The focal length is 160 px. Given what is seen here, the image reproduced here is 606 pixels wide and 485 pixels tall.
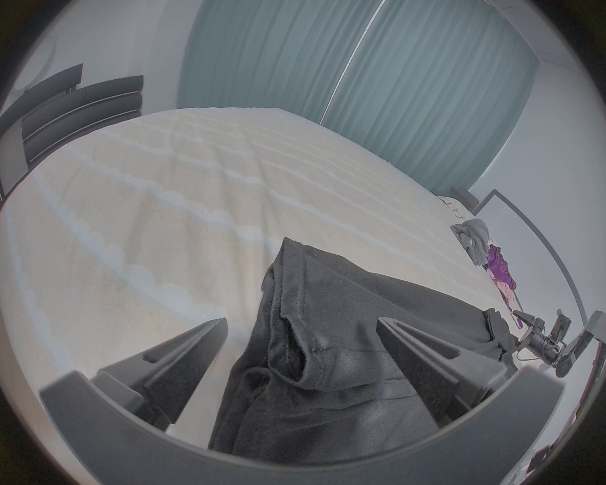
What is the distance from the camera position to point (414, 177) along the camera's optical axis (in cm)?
135.0

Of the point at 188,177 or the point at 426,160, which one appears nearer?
the point at 188,177

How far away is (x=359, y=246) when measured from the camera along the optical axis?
0.627ft

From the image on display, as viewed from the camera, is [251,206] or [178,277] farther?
[251,206]

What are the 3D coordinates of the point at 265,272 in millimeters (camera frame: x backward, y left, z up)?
(-121, 28, -23)

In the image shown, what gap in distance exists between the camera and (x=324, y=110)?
45.07 inches

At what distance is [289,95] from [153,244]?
1599 mm

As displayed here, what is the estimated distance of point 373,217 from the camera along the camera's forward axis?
26.1cm

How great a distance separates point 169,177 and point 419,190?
3.436 feet

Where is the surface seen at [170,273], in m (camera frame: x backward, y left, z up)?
(-0.090, 0.087, -0.021)

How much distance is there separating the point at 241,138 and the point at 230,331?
33.9 centimetres

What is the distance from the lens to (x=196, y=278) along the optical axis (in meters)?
0.096

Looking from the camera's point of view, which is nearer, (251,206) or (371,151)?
(251,206)

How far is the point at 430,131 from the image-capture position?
3.371 feet

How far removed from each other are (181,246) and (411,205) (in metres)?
0.558

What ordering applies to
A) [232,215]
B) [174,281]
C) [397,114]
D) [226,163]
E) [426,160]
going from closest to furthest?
1. [174,281]
2. [232,215]
3. [226,163]
4. [397,114]
5. [426,160]

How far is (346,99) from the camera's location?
105.0cm

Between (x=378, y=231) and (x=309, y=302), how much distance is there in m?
0.178

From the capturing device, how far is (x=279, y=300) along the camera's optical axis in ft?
0.339

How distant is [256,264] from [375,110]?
5.190 feet

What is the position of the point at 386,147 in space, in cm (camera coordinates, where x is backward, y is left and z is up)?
(-123.8, -75.3, 85.2)

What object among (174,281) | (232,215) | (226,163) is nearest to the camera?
(174,281)

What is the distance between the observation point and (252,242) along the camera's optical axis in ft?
0.439
